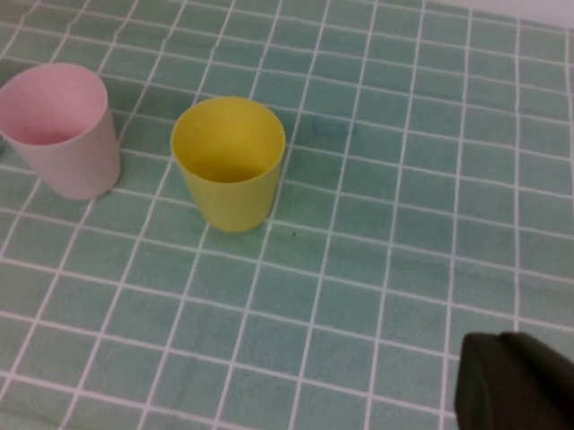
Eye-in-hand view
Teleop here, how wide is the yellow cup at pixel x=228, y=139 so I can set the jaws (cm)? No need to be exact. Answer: 8
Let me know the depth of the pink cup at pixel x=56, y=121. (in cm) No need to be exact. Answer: 43
